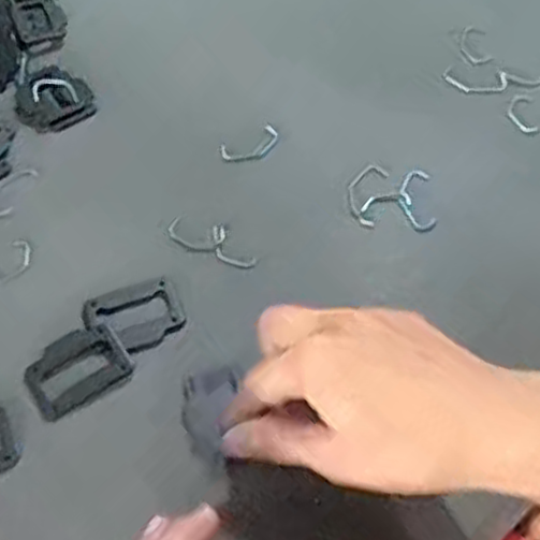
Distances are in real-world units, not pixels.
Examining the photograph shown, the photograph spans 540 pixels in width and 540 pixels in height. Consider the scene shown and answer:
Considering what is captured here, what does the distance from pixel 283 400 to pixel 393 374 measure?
0.049 meters

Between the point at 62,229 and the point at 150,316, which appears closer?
the point at 150,316

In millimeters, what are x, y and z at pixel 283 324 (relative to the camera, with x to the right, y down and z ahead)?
(6, 24, 365)

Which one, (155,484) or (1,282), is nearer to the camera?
(155,484)

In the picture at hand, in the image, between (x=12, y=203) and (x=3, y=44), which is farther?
(x=3, y=44)

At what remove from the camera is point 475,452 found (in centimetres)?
30.3

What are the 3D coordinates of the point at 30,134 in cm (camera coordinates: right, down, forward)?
(-15.9, -9.0, 51.7)

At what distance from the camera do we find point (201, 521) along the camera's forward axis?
0.316 m

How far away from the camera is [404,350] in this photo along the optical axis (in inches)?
12.79

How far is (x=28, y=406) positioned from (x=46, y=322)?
0.158 ft

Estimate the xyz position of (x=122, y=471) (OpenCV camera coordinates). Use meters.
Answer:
(-0.070, 0.096, 0.382)

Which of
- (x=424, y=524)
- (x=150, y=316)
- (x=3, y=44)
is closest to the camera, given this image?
(x=424, y=524)

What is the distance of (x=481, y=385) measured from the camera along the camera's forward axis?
1.027 feet

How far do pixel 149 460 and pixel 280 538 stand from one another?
72 millimetres

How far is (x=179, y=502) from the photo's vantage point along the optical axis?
1.223 ft

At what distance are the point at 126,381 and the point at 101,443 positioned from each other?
0.112 ft

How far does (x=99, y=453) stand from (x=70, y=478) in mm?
18

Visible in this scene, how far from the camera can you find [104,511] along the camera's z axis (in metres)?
0.371

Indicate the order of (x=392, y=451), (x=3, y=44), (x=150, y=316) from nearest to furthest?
(x=392, y=451) < (x=150, y=316) < (x=3, y=44)

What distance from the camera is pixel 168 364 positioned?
16.30 inches

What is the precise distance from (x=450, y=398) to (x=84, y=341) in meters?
0.200

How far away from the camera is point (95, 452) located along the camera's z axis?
0.388 meters

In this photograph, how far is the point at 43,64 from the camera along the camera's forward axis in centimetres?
55.0
